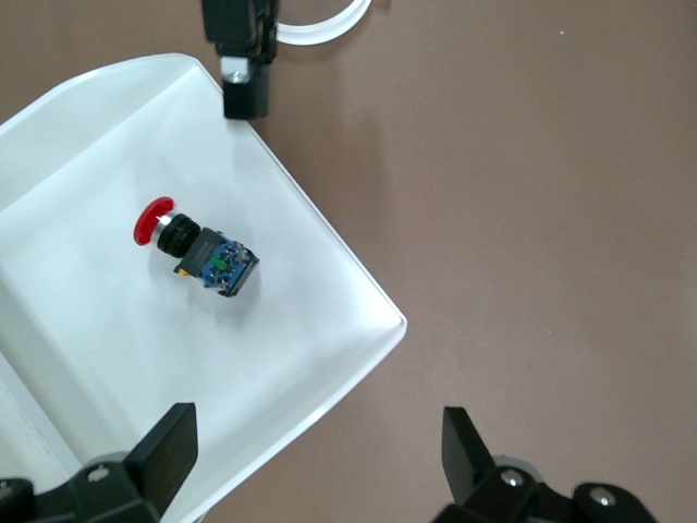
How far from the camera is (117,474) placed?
10.7 centimetres

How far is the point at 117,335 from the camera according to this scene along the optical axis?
30.5cm

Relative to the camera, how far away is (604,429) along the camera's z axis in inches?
16.77

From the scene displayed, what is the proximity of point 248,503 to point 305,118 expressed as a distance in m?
0.412

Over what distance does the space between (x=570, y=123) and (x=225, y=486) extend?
465mm

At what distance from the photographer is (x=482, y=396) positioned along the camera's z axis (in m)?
0.432

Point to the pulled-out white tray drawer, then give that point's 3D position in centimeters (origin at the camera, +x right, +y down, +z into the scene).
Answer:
(98,327), at (-18.4, 4.7, 30.5)

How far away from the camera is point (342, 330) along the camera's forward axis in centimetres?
30.1

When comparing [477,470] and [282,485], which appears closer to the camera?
[477,470]

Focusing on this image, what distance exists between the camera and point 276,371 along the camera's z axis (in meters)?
0.301

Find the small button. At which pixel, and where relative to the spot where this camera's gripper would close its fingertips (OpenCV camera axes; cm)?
(196, 248), offset (-9.2, -6.9, 11.5)

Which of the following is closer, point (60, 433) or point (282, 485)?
point (60, 433)

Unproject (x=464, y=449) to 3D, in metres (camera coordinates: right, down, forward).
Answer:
(0.032, 0.053, 0.118)

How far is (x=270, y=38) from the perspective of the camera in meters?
0.269

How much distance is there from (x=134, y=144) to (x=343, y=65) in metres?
0.248

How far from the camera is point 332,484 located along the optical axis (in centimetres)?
43.1

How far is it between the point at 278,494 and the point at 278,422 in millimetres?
202

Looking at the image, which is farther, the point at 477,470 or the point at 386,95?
the point at 386,95

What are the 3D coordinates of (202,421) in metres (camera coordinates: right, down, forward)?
(-0.106, 0.113, 0.299)
